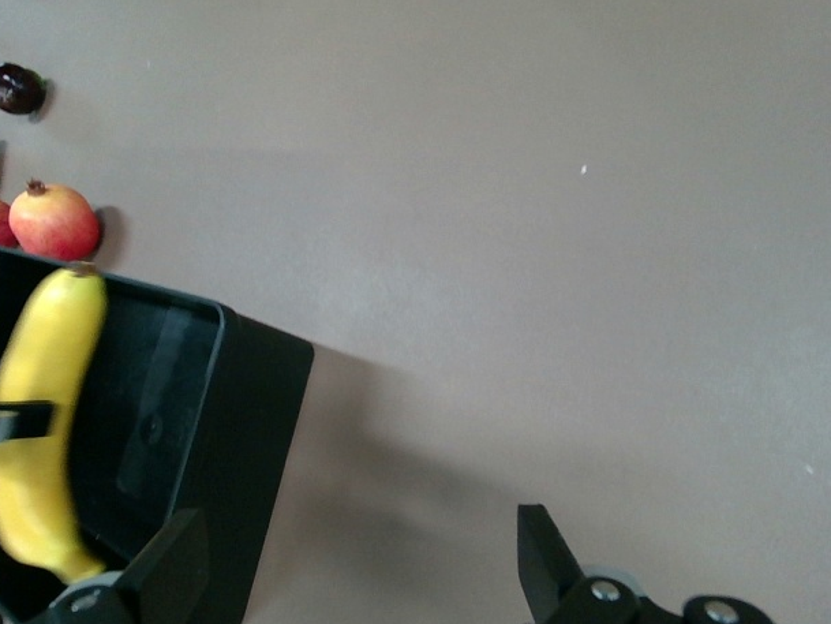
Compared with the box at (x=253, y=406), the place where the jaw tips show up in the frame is lower.
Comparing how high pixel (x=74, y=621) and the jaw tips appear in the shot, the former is lower.
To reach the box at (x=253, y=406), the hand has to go left.
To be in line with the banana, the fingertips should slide 23.7 centimeters left.
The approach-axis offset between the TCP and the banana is 20.3 centimeters.
